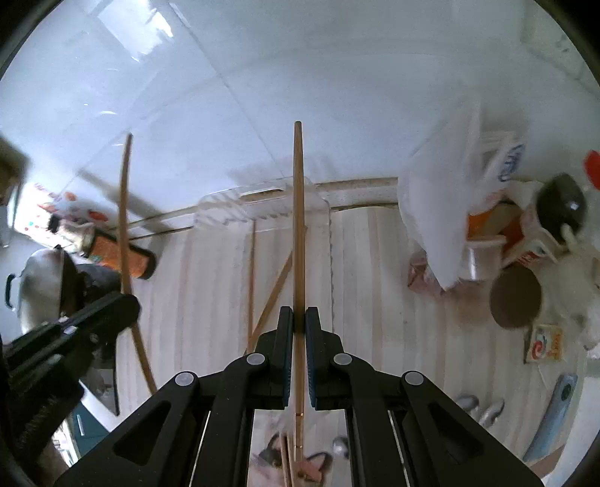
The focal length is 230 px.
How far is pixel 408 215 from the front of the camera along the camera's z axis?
215 millimetres

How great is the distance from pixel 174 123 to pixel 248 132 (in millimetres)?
78

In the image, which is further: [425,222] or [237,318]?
[237,318]

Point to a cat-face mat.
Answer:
(314,469)

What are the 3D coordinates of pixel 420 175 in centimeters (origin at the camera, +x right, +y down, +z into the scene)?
(10.3, -7.0, 17.6)

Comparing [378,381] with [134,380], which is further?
[134,380]

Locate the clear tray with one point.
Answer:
[259,199]

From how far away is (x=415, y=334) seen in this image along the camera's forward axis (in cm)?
24.9

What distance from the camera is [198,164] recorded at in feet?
0.810

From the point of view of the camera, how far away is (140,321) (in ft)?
1.210

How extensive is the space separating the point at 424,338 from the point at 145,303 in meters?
0.487

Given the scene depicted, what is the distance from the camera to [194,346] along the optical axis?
1.056ft

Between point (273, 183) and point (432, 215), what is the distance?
7.81 inches

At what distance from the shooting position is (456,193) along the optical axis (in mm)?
155

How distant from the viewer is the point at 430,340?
241mm

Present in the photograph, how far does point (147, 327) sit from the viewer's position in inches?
14.15

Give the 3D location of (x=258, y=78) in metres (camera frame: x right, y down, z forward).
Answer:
(-0.036, -0.141, 0.143)

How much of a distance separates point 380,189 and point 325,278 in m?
0.139

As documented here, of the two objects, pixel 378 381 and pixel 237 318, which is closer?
pixel 378 381
